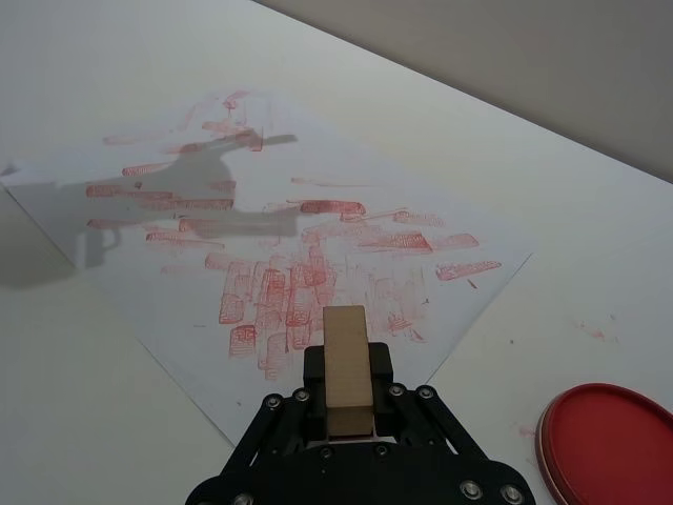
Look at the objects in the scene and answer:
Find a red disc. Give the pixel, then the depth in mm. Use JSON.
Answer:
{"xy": [610, 442], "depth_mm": 164}

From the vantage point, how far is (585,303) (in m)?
0.227

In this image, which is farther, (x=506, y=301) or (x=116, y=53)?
(x=116, y=53)

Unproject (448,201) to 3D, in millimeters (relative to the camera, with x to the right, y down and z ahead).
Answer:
(74, -34, 278)

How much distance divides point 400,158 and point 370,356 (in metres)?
0.191

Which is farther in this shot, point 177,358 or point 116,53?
point 116,53

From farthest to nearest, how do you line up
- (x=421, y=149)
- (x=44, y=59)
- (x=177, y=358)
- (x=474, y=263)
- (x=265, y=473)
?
(x=44, y=59)
(x=421, y=149)
(x=474, y=263)
(x=177, y=358)
(x=265, y=473)

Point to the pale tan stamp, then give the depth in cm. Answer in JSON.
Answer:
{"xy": [348, 342], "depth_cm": 15.8}

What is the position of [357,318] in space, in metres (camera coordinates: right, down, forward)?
(0.007, 0.026, 0.164)

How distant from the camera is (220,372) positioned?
18.7 centimetres

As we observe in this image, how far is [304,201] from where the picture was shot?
27.1 cm

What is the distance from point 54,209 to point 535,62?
0.378 m

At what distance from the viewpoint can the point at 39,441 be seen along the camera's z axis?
165 mm

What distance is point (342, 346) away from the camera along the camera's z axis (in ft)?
0.514

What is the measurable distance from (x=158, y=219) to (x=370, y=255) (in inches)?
5.21

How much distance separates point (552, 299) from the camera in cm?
22.8

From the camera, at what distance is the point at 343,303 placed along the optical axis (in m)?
0.218

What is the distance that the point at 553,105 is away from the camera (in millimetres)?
350

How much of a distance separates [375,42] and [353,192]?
9.77 inches
